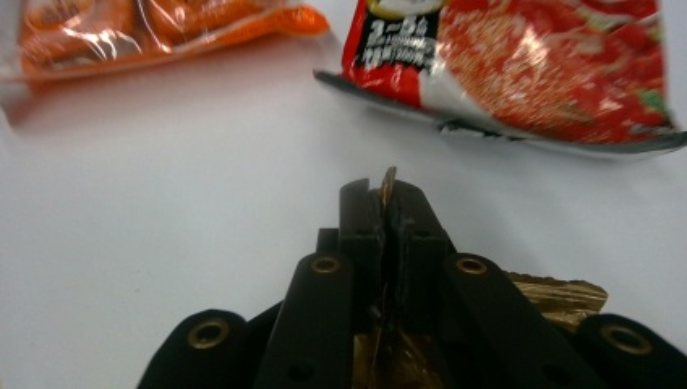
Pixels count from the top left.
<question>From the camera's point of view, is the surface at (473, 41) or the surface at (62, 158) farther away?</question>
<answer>The surface at (62, 158) is further away.</answer>
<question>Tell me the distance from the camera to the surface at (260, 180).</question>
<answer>Depth: 16.6 cm.</answer>
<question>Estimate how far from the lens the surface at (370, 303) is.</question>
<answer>Depth: 8.2 cm.</answer>
